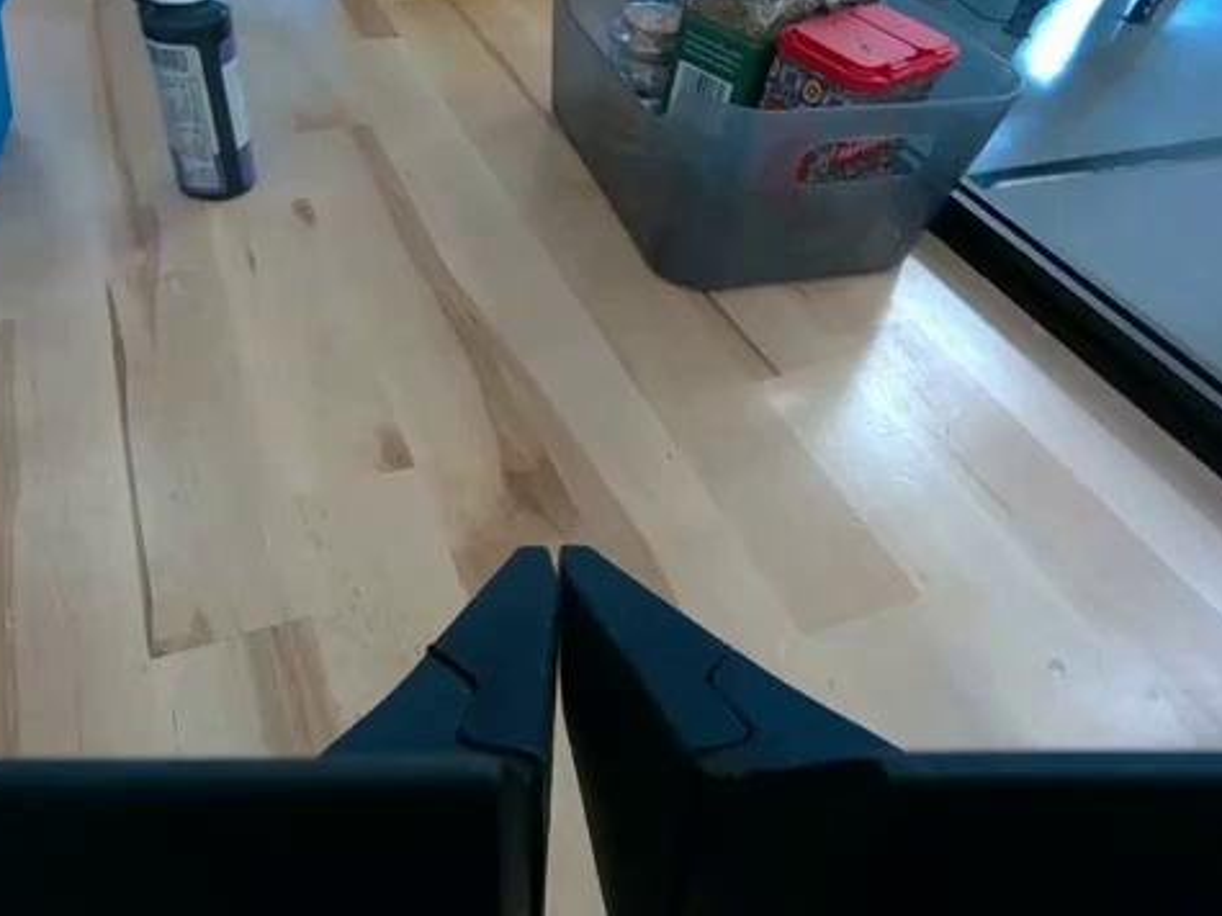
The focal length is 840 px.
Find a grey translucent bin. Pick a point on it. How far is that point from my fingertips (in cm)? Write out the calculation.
Where the fingertips would meet: pixel (574, 590), depth ≈ 10.9 cm
Grey translucent bin: pixel (734, 225), depth ≈ 32.3 cm
Ahead = object depth − fingertip depth = 32.3 − 10.9 = 21.4 cm
Right of the fingertips ≈ 8.3 cm
Down from the fingertips ≈ -10.4 cm
Total distance = √(ahead² + right² + down²) = √(21.4² + 8.3² + (-10.4)²) = 25.2 cm
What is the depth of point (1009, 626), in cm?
24.9
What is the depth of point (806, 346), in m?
0.330
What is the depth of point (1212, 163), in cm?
228.7
